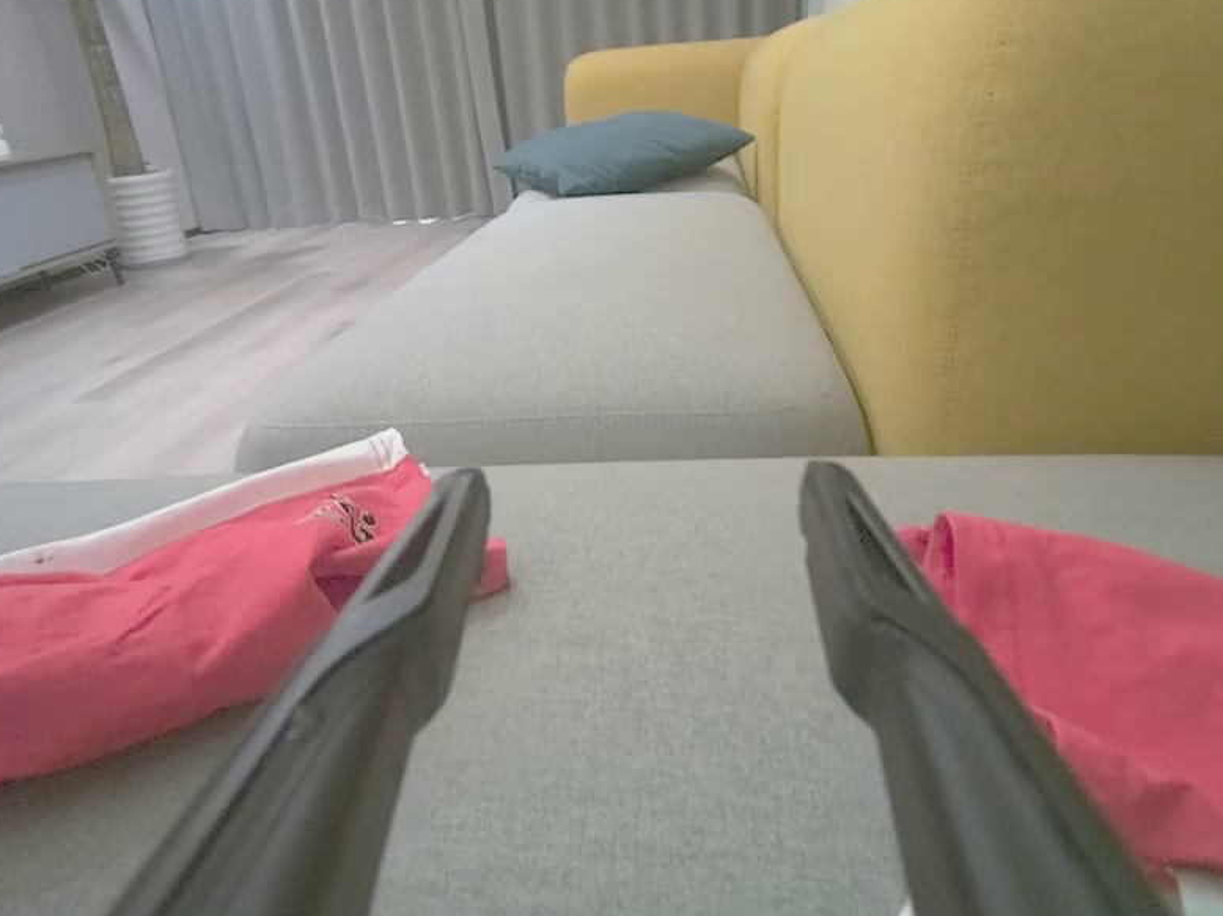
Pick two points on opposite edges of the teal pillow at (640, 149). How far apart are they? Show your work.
Physical size ≈ 53.4 cm
Edges: (513, 179), (734, 127)
Size in pixels = √((734 − 513)² + (179 − 127)²) = 227 px
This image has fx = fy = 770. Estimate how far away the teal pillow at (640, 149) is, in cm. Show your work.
Depth = focal length × physical size / size in pixels = 770 × 53.4 / 227 = 181.1 cm
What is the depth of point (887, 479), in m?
0.430
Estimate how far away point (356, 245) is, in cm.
330.2
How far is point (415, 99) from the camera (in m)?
3.632
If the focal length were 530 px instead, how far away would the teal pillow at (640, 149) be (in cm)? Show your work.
Depth = focal length × physical size / size in pixels = 530 × 53.4 / 227 = 124.7 cm
